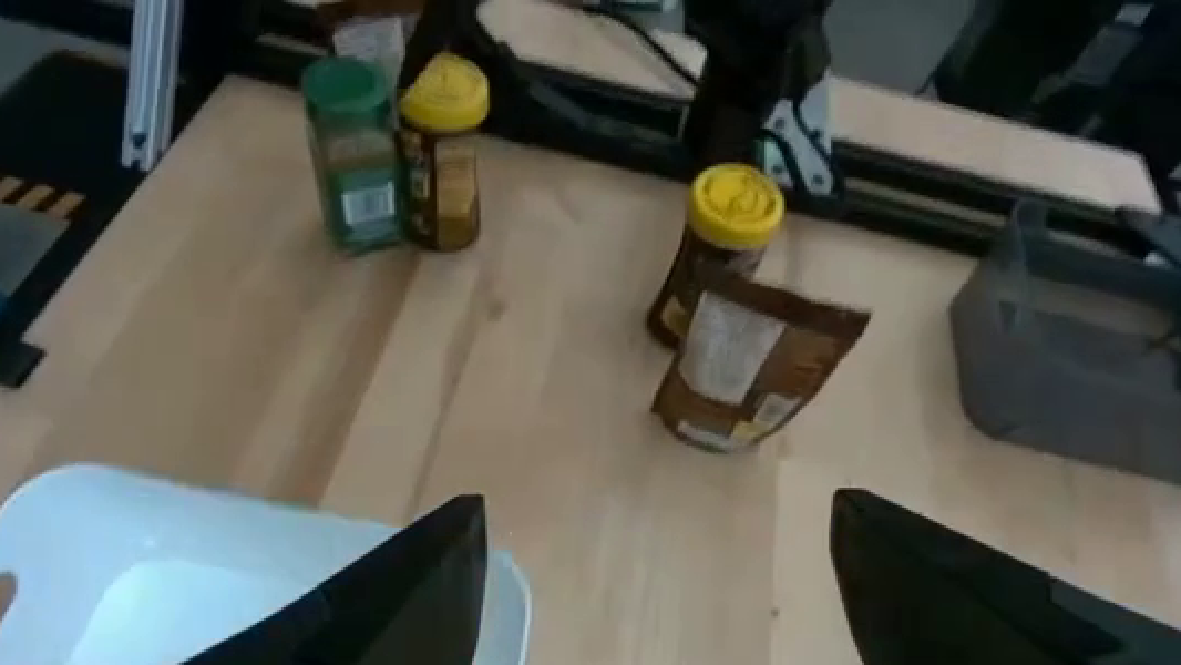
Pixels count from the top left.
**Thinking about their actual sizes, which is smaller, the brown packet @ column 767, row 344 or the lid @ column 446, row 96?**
The lid

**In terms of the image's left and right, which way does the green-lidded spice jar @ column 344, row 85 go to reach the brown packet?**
Right

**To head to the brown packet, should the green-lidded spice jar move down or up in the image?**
Down

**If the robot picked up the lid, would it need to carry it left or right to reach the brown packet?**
Right

